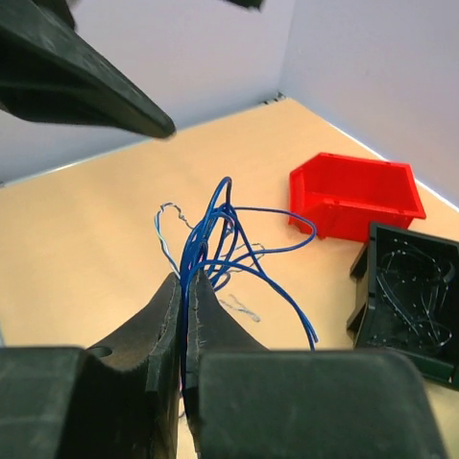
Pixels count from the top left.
<question>How broad is the red plastic bin?
A: 25.5 centimetres
B: 18.1 centimetres</question>
<answer>B: 18.1 centimetres</answer>
